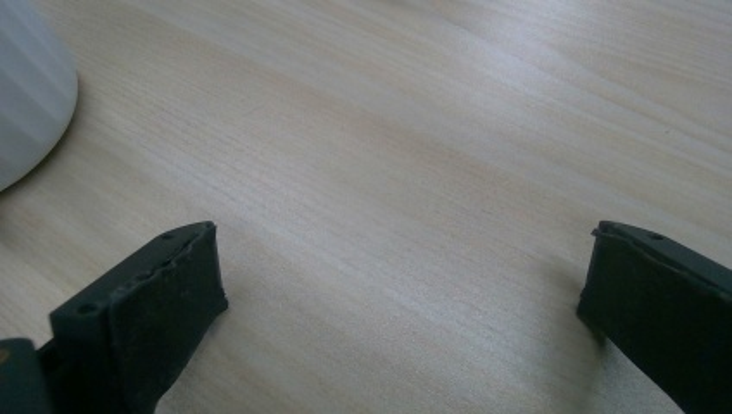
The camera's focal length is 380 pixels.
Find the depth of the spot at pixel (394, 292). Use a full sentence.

The distance between the camera and the spot at pixel (394, 292) comes out to 9.7cm.

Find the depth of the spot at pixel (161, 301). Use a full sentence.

The distance between the camera and the spot at pixel (161, 301) comes out to 6.3cm.

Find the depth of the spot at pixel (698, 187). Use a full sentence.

The distance between the camera and the spot at pixel (698, 187) comes out to 11.1cm.

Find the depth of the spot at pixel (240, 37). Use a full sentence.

The distance between the camera and the spot at pixel (240, 37) comes out to 14.2cm.

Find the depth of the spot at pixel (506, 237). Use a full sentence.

The distance between the camera and the spot at pixel (506, 237) comes out to 10.4cm.

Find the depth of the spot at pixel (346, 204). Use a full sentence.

The distance between the camera and the spot at pixel (346, 204) comes out to 10.9cm.

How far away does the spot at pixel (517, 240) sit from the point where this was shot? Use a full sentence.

The spot at pixel (517, 240) lies at roughly 10.4cm from the camera.

